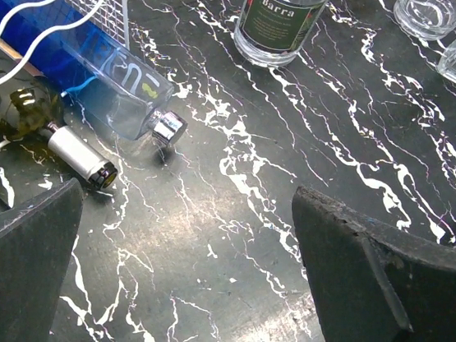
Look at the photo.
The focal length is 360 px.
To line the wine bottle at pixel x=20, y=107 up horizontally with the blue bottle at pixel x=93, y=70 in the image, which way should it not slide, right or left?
left
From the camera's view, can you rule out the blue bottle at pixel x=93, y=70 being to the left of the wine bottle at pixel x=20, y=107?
yes
